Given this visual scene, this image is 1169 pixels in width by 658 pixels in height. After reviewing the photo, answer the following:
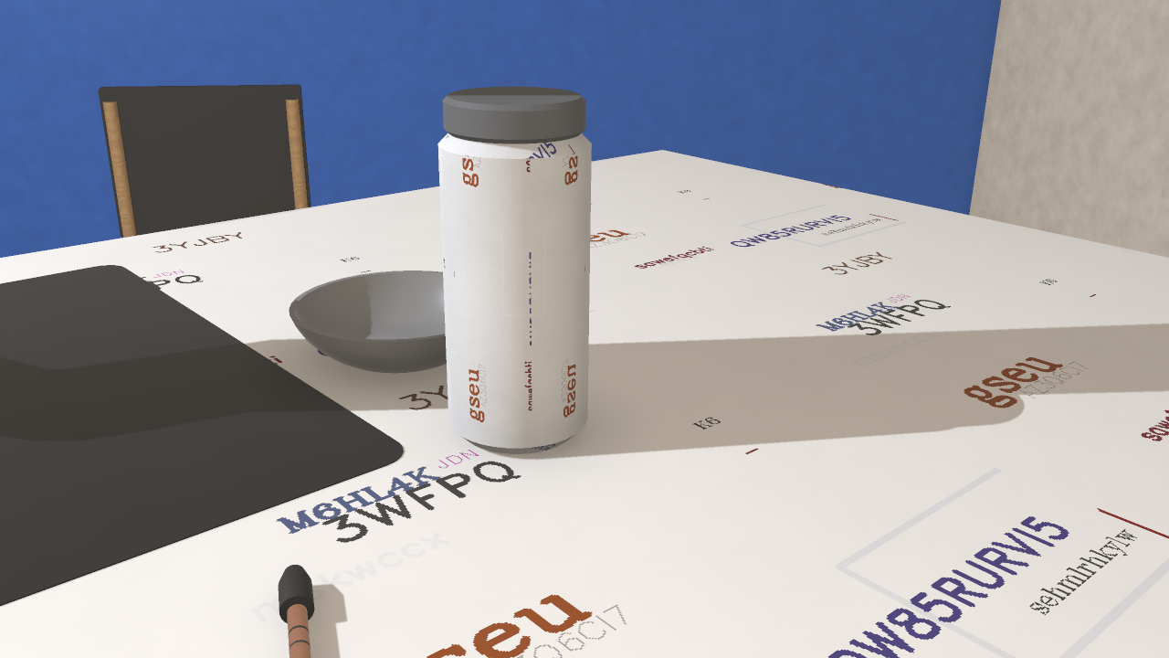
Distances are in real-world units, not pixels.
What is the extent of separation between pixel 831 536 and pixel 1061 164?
3.356m

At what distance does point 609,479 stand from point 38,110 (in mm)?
3317

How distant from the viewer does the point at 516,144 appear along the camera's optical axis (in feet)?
1.312

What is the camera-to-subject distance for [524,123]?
395 mm

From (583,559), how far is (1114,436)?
269 mm

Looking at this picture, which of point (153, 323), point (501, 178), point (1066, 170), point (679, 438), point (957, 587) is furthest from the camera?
point (1066, 170)

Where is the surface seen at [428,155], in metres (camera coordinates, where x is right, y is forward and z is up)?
(-0.527, 3.441, 0.585)

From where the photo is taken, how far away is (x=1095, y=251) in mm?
763

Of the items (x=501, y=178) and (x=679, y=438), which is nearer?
(x=501, y=178)

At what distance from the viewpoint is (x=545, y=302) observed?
1.382ft

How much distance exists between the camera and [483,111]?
1.296ft

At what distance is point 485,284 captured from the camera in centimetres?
41.7

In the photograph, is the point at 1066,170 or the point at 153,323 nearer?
the point at 153,323

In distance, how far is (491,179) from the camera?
401 millimetres

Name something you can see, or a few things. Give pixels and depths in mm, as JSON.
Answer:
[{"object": "bowl", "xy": [377, 317], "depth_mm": 584}, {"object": "jar", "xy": [516, 265], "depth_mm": 412}]

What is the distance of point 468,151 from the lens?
15.85 inches

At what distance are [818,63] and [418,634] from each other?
3.518 m

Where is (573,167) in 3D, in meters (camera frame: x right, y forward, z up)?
(-0.004, 0.410, 0.065)
